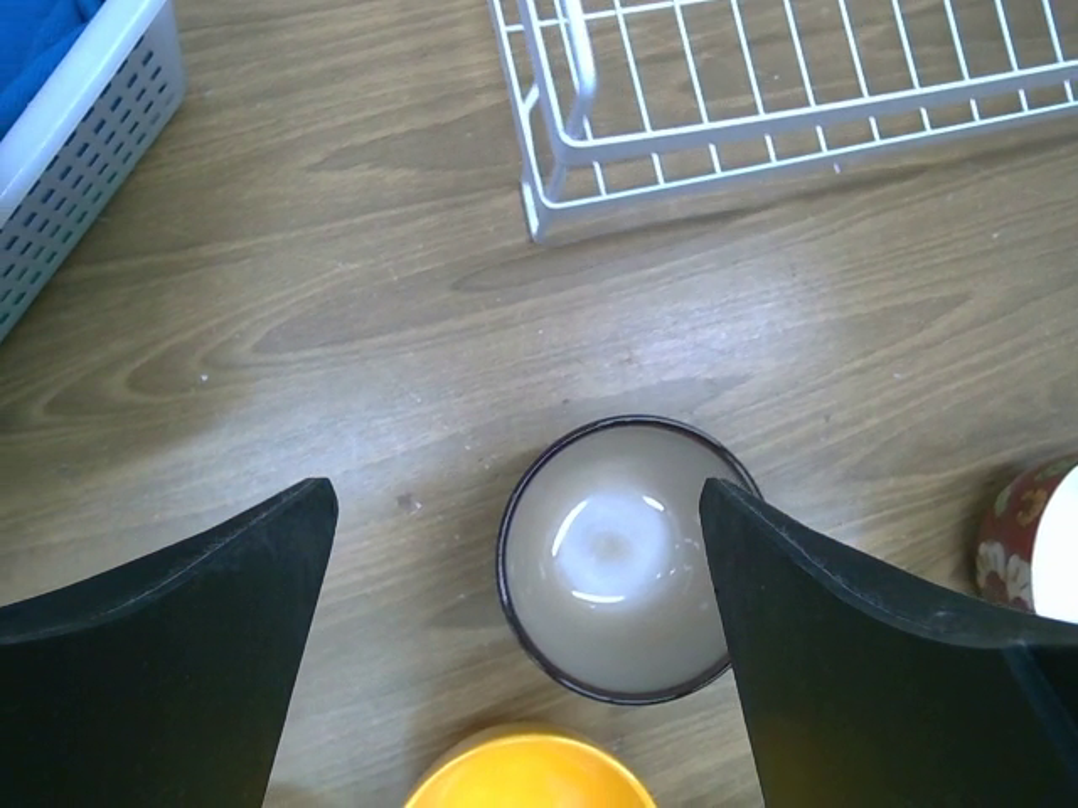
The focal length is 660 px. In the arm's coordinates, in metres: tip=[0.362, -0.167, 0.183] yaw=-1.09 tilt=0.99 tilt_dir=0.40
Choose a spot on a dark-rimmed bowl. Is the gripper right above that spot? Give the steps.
Dark-rimmed bowl: pixel (612, 556)
Spot straight below the gripper: (485, 491)
Error right in the image ≈ 0.060 m
Error up in the image ≈ -0.030 m
Image right, in the arm's axes = (cos(yaw), sin(yaw)) = (cos(-1.09), sin(-1.09)) = (0.462, -0.887)
Image up, in the arm's axes = (-sin(yaw), cos(yaw)) = (0.887, 0.462)
Move = error right × image right + error up × image up = 0.060 × (0.462, -0.887) + (-0.030) × (0.887, 0.462) = (0.001, -0.067) m
New position = tip + move = (0.362, -0.167) + (0.001, -0.067) = (0.363, -0.234) m
Length of the move = √(0.001² + (-0.067)²) = 0.067 m
Lined up (within 0.02 m)? 0.067 ≥ 0.02, so no
